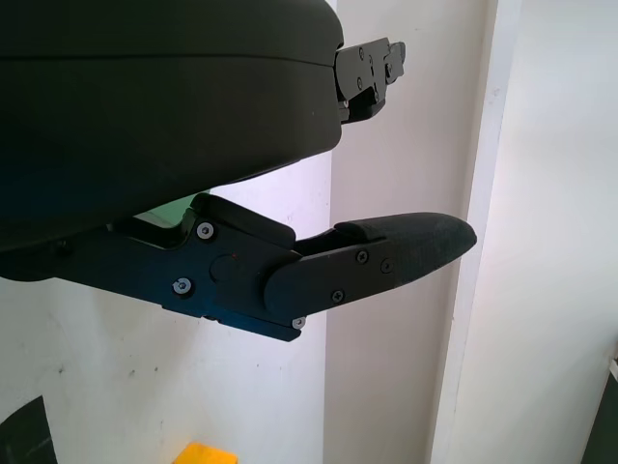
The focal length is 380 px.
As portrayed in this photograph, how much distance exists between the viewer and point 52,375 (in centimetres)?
18.2

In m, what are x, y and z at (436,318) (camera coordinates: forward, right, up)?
(0.624, 0.213, -0.149)

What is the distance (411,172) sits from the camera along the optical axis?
0.56 m

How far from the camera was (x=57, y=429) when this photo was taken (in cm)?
18.5

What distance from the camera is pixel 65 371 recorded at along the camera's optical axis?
0.19 m

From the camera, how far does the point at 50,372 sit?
0.18 metres

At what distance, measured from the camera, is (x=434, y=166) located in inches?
21.75

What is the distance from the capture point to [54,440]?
0.18 metres

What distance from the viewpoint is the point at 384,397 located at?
70.1 cm

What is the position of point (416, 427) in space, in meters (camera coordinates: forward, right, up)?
(0.708, 0.205, -0.376)

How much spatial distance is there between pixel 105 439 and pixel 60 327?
0.08 meters

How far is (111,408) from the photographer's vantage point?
0.715 feet

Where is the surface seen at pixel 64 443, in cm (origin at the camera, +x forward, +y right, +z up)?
(18.9, -12.3, -10.8)

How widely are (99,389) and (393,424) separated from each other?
0.65 m
